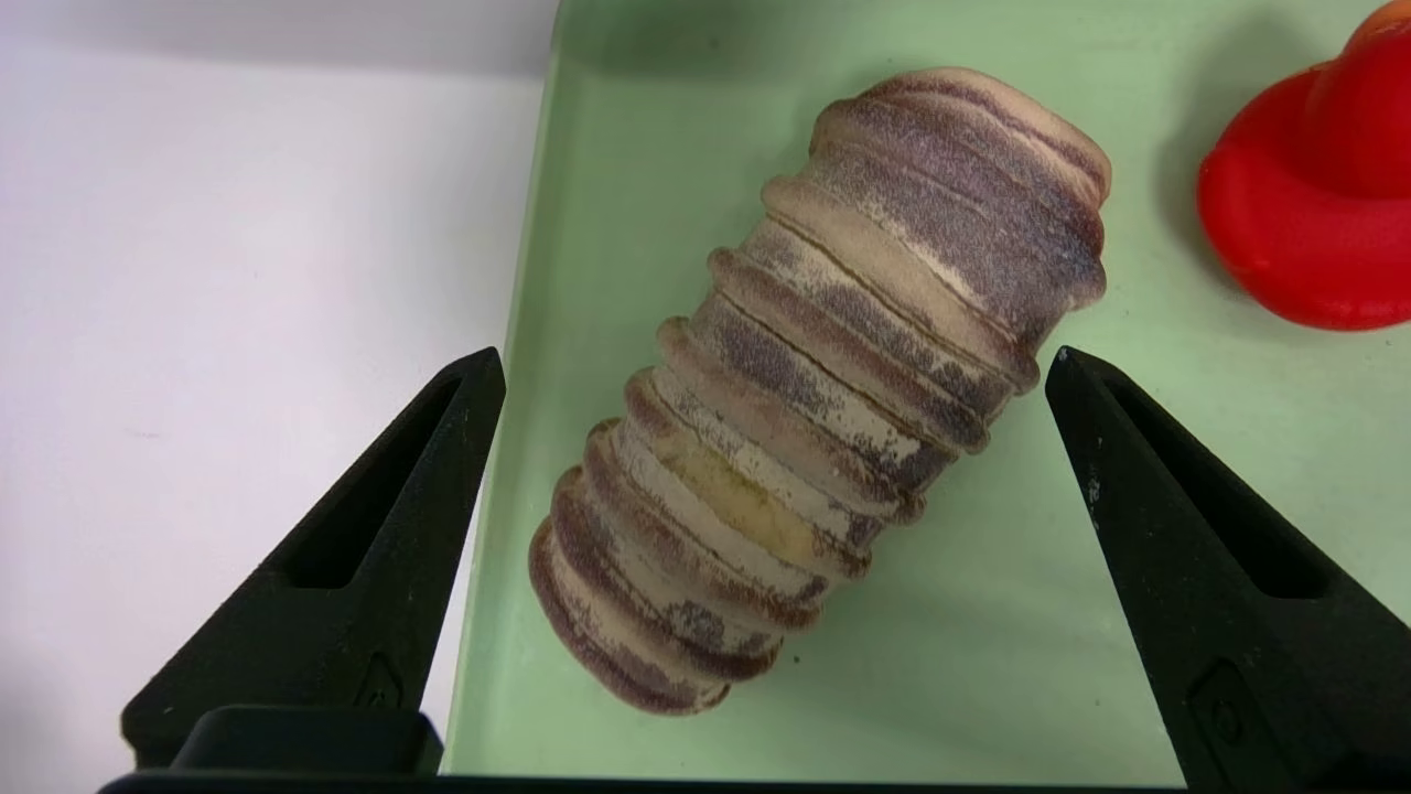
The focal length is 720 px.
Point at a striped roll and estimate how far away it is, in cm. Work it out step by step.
Position in the image: (817, 386)
Edges: (593, 677), (1040, 105)
Apparent size = sqrt((1040 - 593)**2 + (677 - 105)**2) = 726 px
Real size ~ 14.9 cm
Distance from the camera = focal length * real size / apparent size = 720 * 14.9 / 726 = 14.8 cm
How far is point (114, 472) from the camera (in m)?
0.255
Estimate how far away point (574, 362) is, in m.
0.199
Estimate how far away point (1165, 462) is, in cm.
9.1
